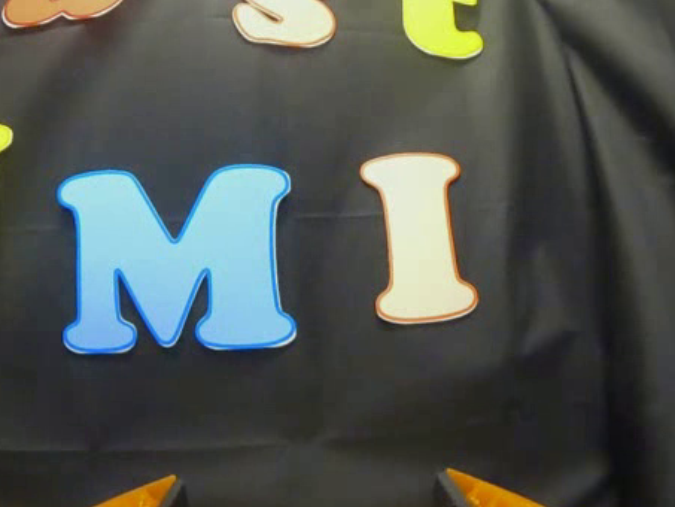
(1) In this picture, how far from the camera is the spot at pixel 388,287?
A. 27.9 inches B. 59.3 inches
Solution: A. 27.9 inches
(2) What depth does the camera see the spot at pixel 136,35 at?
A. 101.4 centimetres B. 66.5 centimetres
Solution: B. 66.5 centimetres
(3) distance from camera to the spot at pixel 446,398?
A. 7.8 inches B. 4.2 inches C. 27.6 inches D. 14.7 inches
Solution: C. 27.6 inches
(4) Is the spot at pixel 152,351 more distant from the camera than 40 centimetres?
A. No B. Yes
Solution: B. Yes
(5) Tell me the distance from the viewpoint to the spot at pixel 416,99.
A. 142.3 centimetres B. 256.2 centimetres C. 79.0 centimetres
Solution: C. 79.0 centimetres
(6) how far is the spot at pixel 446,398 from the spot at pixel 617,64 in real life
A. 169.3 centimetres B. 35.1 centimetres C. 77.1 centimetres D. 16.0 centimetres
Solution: C. 77.1 centimetres
